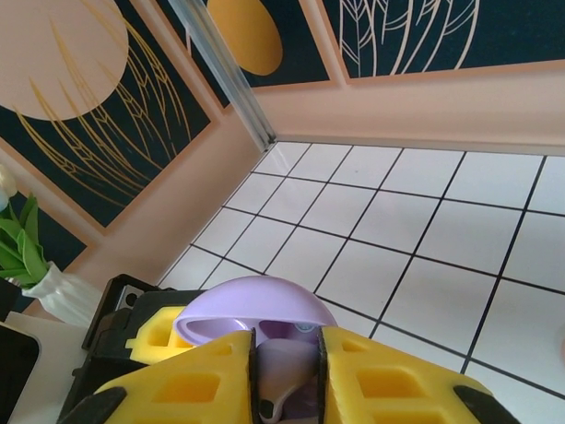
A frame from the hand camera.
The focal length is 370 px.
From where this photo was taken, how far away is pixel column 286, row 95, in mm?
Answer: Somewhere near 747 millimeters.
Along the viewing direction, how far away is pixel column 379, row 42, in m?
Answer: That's 0.540 meters.
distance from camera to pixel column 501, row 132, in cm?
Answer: Close to 52.7 centimeters.
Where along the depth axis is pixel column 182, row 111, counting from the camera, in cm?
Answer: Close to 72.8 centimeters.
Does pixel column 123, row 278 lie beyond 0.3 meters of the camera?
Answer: no
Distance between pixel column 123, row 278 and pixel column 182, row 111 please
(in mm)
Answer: It's about 620 millimeters.
